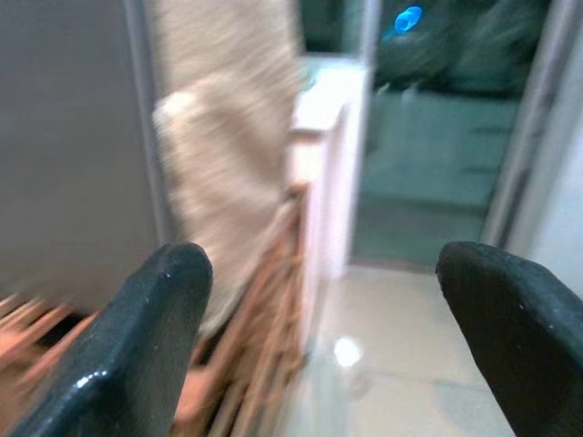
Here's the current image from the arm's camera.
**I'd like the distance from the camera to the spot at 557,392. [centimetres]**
6.0 cm or so.

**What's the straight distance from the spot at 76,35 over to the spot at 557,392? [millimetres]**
Estimated: 343 mm.

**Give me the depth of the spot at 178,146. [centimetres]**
Looks like 31.5 cm.

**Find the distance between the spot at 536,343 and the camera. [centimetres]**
That's 6.4 cm.

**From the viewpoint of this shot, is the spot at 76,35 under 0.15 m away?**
No

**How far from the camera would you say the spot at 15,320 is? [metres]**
I'd estimate 0.396 m.

